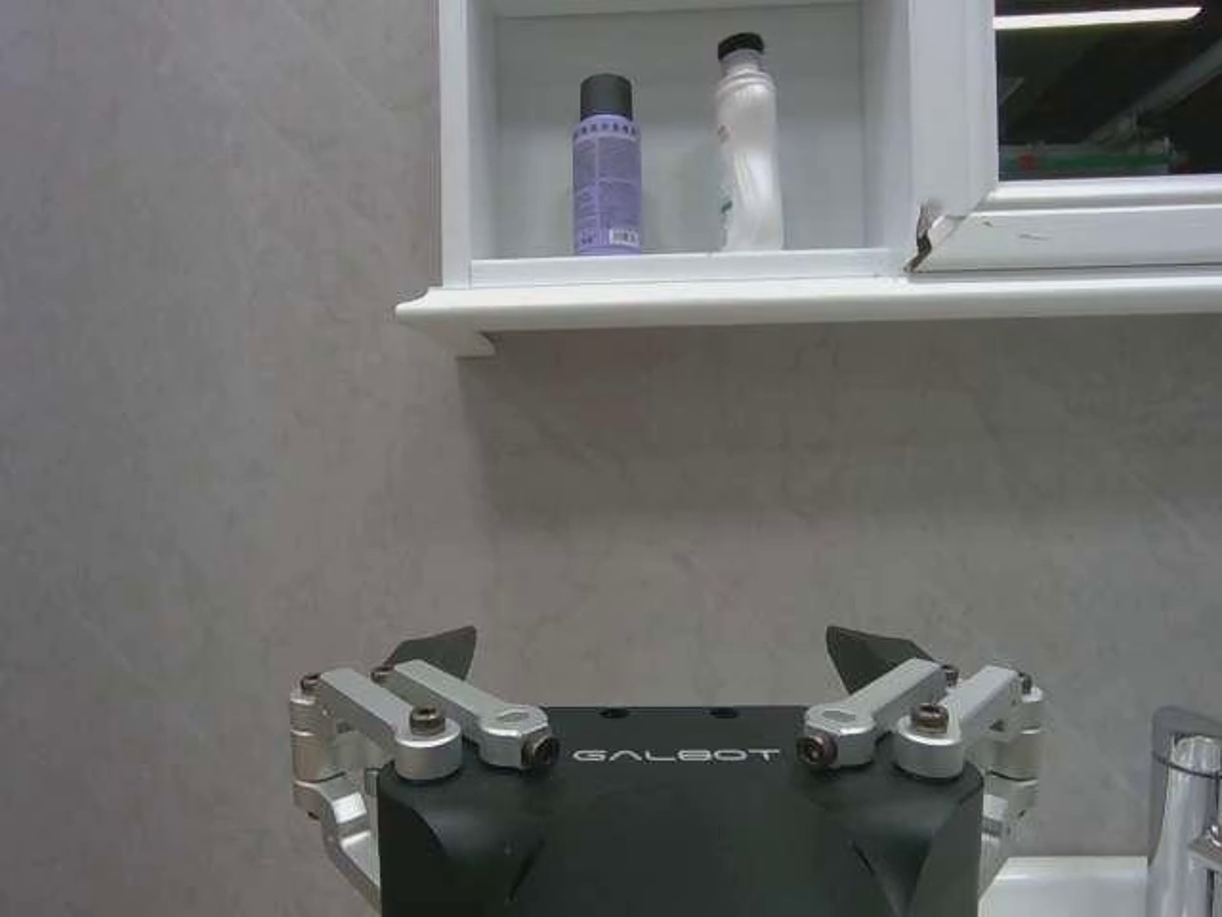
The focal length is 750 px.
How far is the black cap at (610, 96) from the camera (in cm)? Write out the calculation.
Physical span ~ 3.2 cm
Edges: (581, 96), (631, 96)
Apparent span = 631 - 581 = 50 px
Depth = focal length * physical span / apparent span = 750 * 3.2 / 50 = 48.0 cm
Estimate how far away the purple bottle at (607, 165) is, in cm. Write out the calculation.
Physical span ~ 11.5 cm
Edges: (607, 75), (607, 253)
Apparent span = 253 - 75 = 178 px
Depth = focal length * physical span / apparent span = 750 * 11.5 / 178 = 48.5 cm
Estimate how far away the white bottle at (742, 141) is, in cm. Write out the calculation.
Physical span ~ 3.5 cm
Edges: (719, 143), (775, 140)
Apparent span = sqrt((775 - 719)**2 + (143 - 140)**2) = 56 px
Depth = focal length * physical span / apparent span = 750 * 3.5 / 56 = 46.9 cm
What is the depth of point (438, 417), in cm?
55.5
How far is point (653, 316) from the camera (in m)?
0.433
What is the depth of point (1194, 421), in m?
0.526
